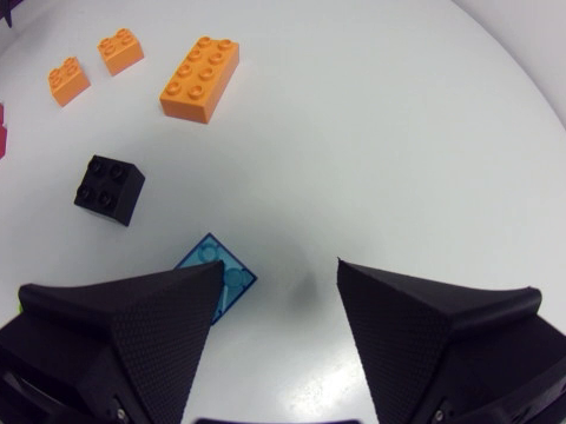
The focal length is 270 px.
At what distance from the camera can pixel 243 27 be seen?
0.617ft

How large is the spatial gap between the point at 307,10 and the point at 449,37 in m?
0.188

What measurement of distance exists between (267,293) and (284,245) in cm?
2.7

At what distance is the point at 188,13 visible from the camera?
0.190 metres

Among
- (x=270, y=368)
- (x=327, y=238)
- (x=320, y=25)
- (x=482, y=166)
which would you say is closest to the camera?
(x=270, y=368)

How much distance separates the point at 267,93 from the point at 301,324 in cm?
14.4

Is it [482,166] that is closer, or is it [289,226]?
[289,226]

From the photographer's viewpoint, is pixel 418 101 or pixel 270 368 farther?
pixel 418 101

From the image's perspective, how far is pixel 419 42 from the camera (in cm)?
21.4

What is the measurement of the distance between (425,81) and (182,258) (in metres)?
0.235

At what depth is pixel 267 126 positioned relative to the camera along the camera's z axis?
16.1 centimetres

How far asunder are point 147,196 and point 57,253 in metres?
0.076

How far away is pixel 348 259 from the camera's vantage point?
0.470 ft

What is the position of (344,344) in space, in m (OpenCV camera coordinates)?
(0.033, 0.072, 0.130)

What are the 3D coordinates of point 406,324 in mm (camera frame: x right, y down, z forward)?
(35, 32, 66)

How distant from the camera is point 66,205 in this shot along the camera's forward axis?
5.18 inches

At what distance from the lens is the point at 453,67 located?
211 millimetres

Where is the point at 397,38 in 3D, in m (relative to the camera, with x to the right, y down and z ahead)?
(0.116, -0.173, 0.210)

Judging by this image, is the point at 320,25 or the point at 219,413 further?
the point at 320,25

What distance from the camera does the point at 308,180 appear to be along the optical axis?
0.154m

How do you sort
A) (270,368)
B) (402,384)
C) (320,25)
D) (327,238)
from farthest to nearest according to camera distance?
1. (320,25)
2. (327,238)
3. (270,368)
4. (402,384)

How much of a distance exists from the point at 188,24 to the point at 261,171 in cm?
16.3

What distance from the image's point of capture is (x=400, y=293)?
0.231 feet
